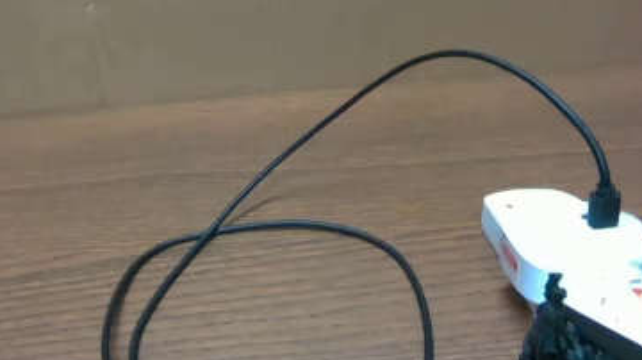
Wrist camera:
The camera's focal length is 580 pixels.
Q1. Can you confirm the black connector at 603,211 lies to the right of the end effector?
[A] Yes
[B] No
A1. [A] Yes

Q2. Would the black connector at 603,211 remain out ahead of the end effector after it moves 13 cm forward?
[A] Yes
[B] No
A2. [A] Yes

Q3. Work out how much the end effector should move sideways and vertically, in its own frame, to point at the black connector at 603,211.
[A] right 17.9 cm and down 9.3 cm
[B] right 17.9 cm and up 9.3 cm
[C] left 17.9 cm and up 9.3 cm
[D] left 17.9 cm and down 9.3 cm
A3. [A] right 17.9 cm and down 9.3 cm

